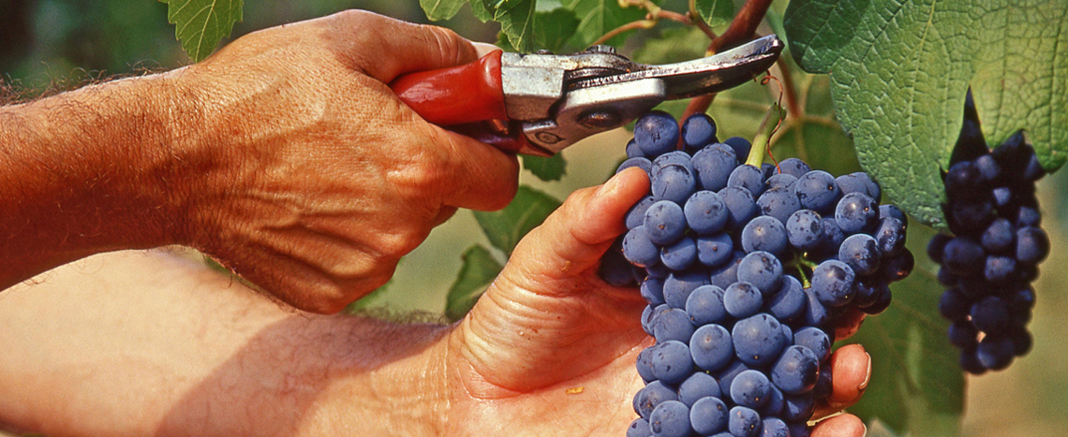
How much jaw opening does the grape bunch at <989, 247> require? 5.3 cm
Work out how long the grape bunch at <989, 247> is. 12.0 cm
